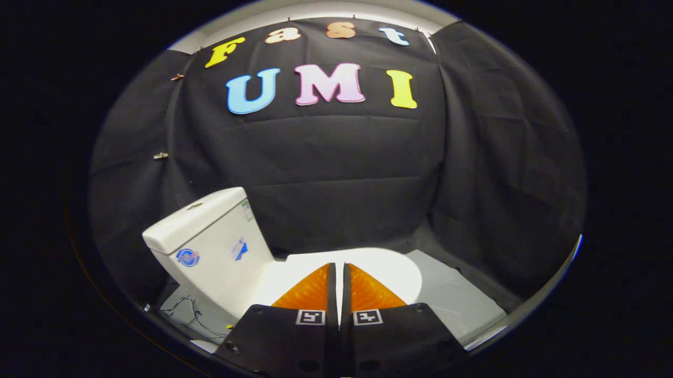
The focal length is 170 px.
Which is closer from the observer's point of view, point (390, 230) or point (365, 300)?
point (365, 300)

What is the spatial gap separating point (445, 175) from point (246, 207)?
1.082 meters

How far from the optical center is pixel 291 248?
968mm

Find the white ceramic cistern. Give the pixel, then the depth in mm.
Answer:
[210,239], 272 mm

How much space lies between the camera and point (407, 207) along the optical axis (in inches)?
40.04

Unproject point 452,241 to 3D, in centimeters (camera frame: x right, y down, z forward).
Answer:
(70.5, 33.0, 88.5)

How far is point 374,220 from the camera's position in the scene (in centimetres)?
99.8

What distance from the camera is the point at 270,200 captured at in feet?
2.803

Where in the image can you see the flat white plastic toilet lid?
[392,268]

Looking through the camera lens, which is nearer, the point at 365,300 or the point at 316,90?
the point at 365,300

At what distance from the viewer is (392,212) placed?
1.004 m

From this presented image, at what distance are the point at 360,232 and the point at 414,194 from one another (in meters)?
0.425

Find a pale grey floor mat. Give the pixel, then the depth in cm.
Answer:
(452,300), 49.9 cm

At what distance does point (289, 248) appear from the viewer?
0.969 meters

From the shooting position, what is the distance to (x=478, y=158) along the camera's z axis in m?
0.697

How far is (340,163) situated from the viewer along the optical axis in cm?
86.1

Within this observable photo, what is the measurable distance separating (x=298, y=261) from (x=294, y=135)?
657mm

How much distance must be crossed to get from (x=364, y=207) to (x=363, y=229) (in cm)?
16.6

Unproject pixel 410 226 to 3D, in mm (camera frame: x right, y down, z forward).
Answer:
(473, 239, 1093)
